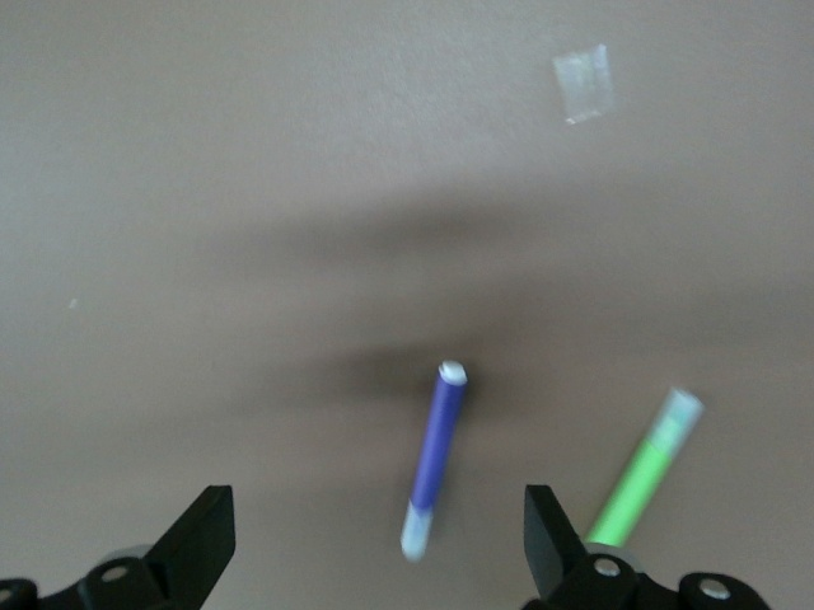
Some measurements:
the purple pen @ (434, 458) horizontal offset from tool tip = right by 2.4cm
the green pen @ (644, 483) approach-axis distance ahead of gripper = 12.1cm
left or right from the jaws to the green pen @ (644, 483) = right
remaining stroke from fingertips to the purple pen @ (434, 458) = 12.9cm
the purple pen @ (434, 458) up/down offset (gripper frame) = down by 3.8cm
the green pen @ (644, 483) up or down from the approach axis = down
